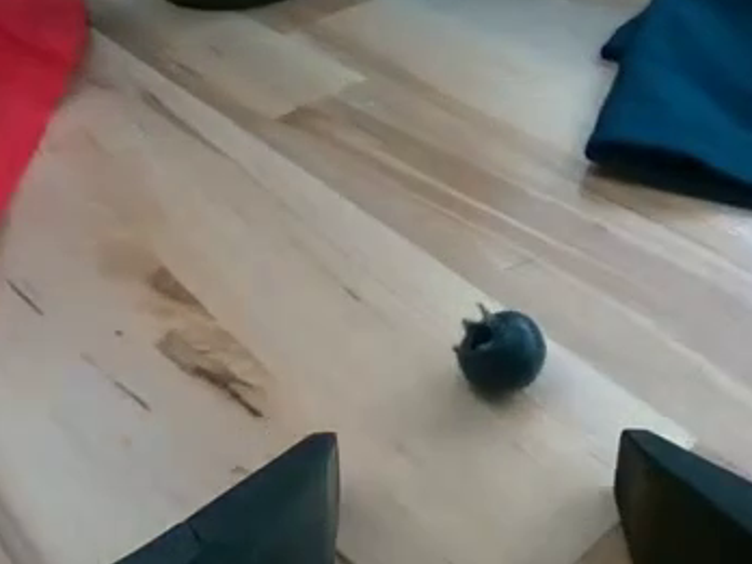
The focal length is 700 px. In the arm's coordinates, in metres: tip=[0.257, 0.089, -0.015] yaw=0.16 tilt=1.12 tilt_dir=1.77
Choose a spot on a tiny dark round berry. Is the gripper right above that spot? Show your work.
Tiny dark round berry: pixel (500, 355)
Where the gripper would land: (490, 479)
Gap right in the picture ≈ 0.003 m
Gap up in the picture ≈ 0.018 m
Picture right, in the arm's axes = (cos(yaw), sin(yaw)) = (cos(0.16), sin(0.16)) = (0.987, 0.159)
Picture up, in the arm's axes = (-sin(yaw), cos(yaw)) = (-0.159, 0.987)
Move = gap right · picture right + gap up · picture up = 0.003 · (0.987, 0.159) + 0.018 · (-0.159, 0.987) = (0.000, 0.018) m
Target = tip + move = (0.257, 0.089) + (0.000, 0.018) = (0.257, 0.107) m
Distance to move = √(0.000² + 0.018²) = 0.018 m
Lined up (within 0.02 m)? 0.018 < 0.02, so yes
